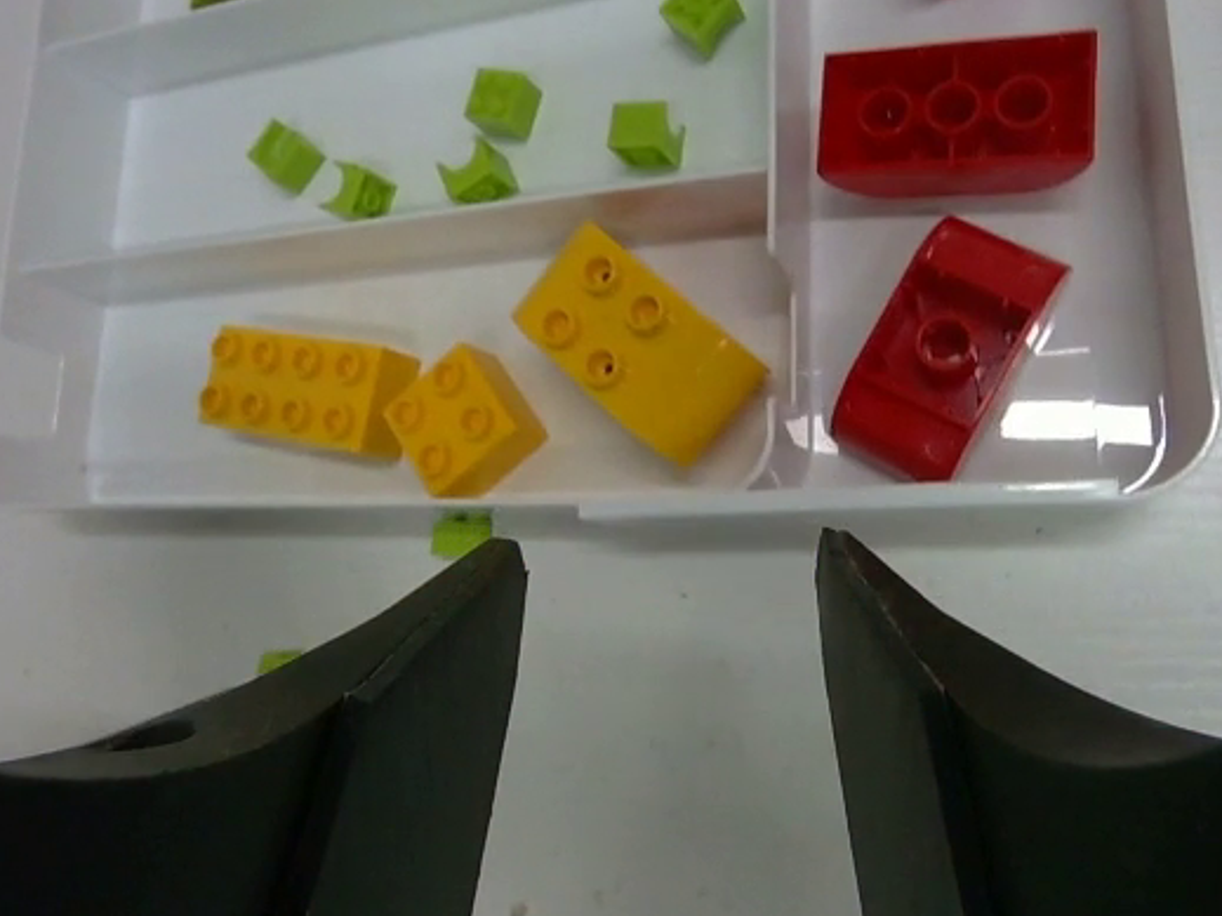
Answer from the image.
(1) Sweeping sideways from the photo's centre, which direction gets you to the white tray @ (161, 168) before you hit the edge, left or right?
Solution: left
(2) If the gripper ignored the item closer to the image's top edge, which of the lime green brick @ (705, 10) or the yellow brick @ (646, 356) would it pick?
Solution: the yellow brick
